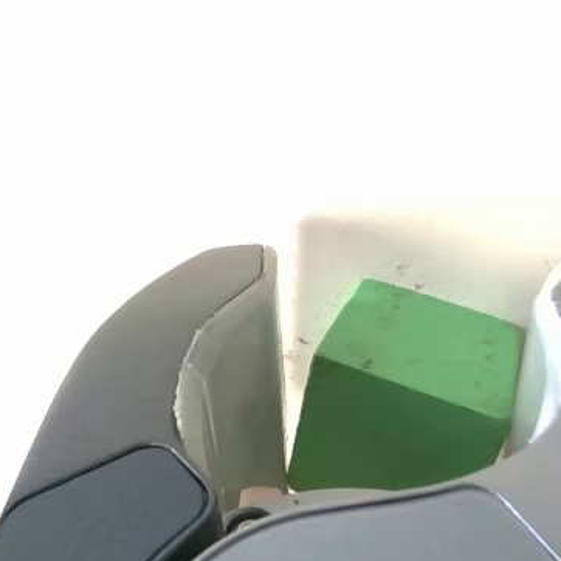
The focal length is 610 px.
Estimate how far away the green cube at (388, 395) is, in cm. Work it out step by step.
Actual size: about 3.9 cm
Edge pixels: (309, 379), (511, 421)
Size in pixels = sqrt((511 - 309)^2 + (421 - 379)^2) = 206 px
Distance = focal length * actual size / size in pixels = 610 * 3.9 / 206 = 11.5 cm
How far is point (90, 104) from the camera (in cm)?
16.4
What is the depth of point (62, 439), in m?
0.076
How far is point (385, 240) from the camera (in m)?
0.149
